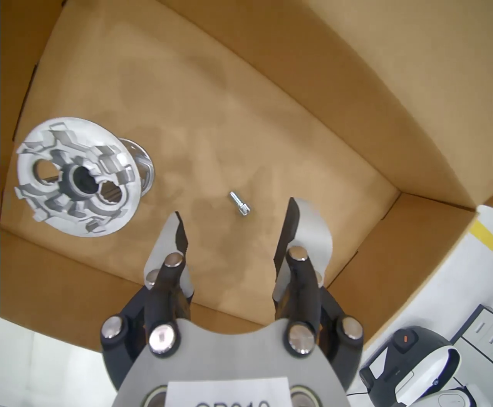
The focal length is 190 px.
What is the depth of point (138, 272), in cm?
16.3
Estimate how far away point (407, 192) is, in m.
0.16
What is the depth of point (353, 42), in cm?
6.6
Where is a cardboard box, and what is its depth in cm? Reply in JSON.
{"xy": [307, 115], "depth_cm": 13.7}
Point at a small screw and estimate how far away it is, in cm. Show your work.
Pixel: (240, 205)
Edge pixels: (229, 193), (248, 213)
Size in pixels = √((248 - 229)² + (213 - 193)²) = 28 px
Physical size ≈ 2.2 cm
Depth = focal length × physical size / size in pixels = 190 × 2.2 / 28 = 14.9 cm
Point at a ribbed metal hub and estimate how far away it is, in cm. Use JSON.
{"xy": [77, 185], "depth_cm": 8.3}
